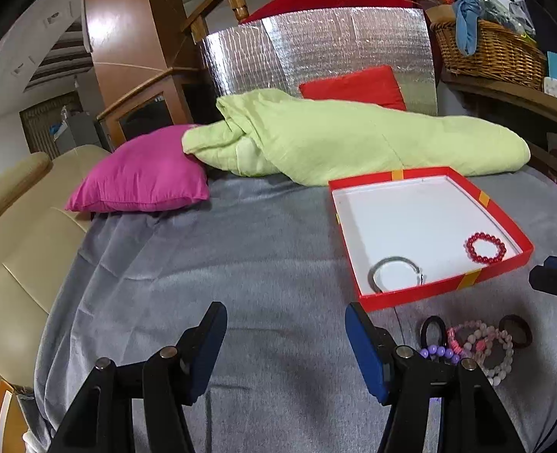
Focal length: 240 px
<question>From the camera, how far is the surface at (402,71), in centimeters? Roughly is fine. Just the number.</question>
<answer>76</answer>
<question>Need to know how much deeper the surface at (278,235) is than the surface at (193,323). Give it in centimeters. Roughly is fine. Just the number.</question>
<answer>11</answer>
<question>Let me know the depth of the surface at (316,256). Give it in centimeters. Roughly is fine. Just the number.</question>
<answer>32</answer>
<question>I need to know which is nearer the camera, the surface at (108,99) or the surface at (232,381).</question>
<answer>surface at (232,381)</answer>
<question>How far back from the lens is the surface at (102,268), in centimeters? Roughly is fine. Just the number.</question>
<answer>41</answer>
